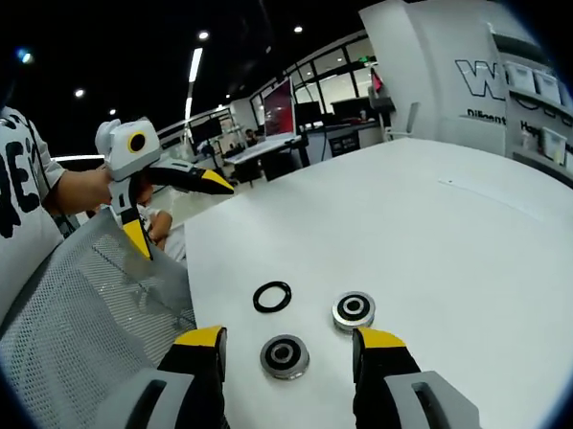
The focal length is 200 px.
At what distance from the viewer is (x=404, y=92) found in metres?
1.660

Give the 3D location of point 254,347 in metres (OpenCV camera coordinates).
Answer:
(-0.033, 0.133, 0.170)

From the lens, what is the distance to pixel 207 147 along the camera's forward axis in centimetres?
335.3

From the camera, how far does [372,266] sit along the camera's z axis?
0.229m

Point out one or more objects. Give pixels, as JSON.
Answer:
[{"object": "black rubber ring", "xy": [271, 296]}]

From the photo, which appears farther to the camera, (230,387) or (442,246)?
(442,246)

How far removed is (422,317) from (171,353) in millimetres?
207

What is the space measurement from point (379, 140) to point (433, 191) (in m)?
2.140

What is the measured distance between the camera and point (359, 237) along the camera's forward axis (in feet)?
0.946

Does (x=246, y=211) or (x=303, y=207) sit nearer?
(x=303, y=207)

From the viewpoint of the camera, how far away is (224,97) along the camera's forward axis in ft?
13.847

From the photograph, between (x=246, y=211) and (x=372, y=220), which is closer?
(x=372, y=220)

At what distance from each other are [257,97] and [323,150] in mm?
3678

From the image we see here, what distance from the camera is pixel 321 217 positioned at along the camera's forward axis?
0.369m

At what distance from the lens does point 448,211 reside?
0.917ft

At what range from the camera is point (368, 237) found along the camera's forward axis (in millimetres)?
283

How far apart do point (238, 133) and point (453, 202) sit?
14.112 ft

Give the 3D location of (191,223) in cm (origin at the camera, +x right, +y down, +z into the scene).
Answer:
(-27.4, 2.3, 53.7)
